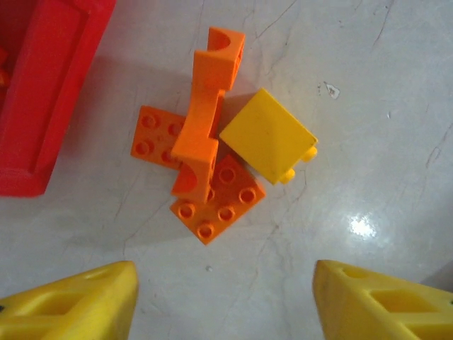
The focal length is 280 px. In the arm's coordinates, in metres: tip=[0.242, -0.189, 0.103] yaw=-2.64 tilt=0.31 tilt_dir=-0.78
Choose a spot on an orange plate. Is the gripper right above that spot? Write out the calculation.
Orange plate: pixel (236, 191)
Spot straight below the gripper: (234, 214)
Error right in the image ≈ 0.001 m
Error up in the image ≈ 0.013 m
Image right, in the arm's axes = (cos(yaw), sin(yaw)) = (cos(-2.64), sin(-2.64)) = (-0.877, -0.481)
Image up, in the arm's axes = (-sin(yaw), cos(yaw)) = (0.481, -0.877)
Move = error right · image right + error up · image up = 0.001 · (-0.877, -0.481) + 0.013 · (0.481, -0.877) = (0.005, -0.012) m
New position = tip + move = (0.242, -0.189) + (0.005, -0.012) = (0.247, -0.201) m
Distance to move = √(0.005² + (-0.012)²) = 0.013 m
Lined up (within 0.02 m)? 0.013 < 0.02, so yes
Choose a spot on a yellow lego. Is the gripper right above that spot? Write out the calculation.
Yellow lego: pixel (265, 134)
Spot straight below the gripper: (234, 214)
Error right in the image ≈ 0.016 m
Error up in the image ≈ 0.046 m
Image right, in the arm's axes = (cos(yaw), sin(yaw)) = (cos(-2.64), sin(-2.64)) = (-0.877, -0.481)
Image up, in the arm's axes = (-sin(yaw), cos(yaw)) = (0.481, -0.877)
Move = error right · image right + error up · image up = 0.016 · (-0.877, -0.481) + 0.046 · (0.481, -0.877) = (0.008, -0.048) m
New position = tip + move = (0.242, -0.189) + (0.008, -0.048) = (0.250, -0.237) m
Distance to move = √(0.008² + (-0.048)²) = 0.049 m
Lined up (within 0.02 m)? 0.049 ≥ 0.02, so no
